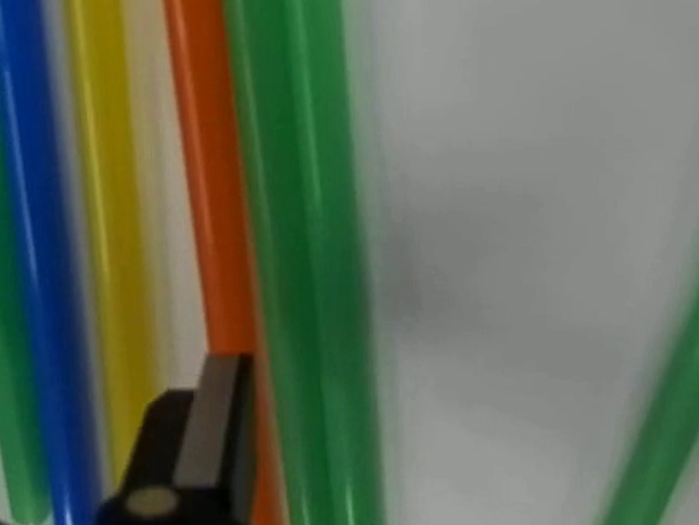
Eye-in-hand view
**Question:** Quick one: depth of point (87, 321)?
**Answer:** 17.5 centimetres

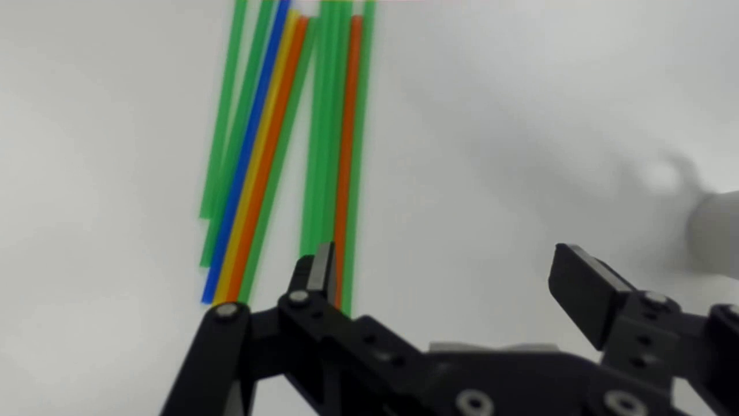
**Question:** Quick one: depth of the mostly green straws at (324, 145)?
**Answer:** 29.0 centimetres

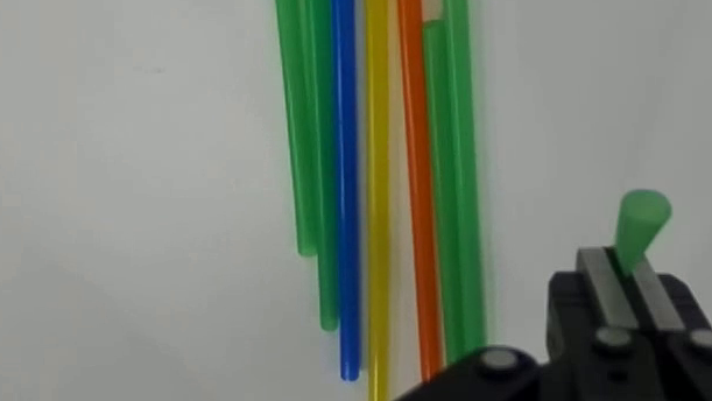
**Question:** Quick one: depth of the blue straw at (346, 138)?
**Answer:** 28.2 centimetres

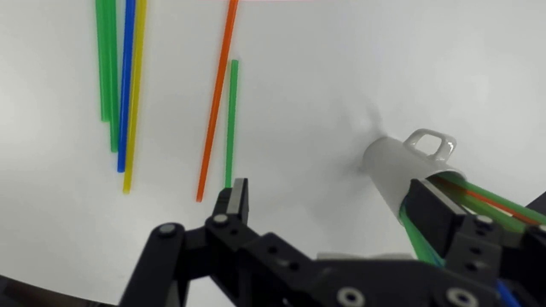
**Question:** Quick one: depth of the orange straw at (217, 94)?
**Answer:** 32.7 centimetres

